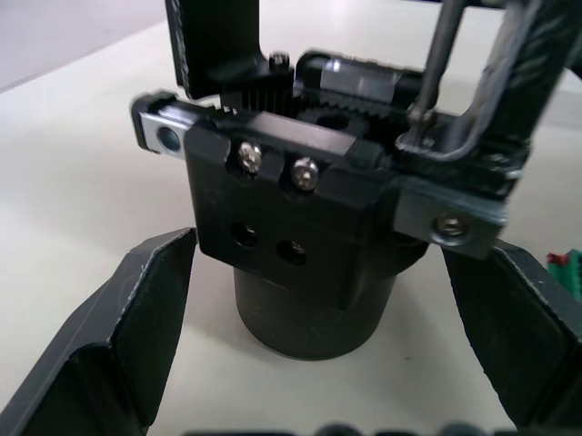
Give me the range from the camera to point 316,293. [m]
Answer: 0.068 m
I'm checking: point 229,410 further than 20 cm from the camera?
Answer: No
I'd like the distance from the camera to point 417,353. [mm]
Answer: 102 mm
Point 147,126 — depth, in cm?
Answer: 7.7 cm
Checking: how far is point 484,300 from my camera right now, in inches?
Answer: 3.0 in
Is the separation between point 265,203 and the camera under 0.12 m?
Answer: Yes
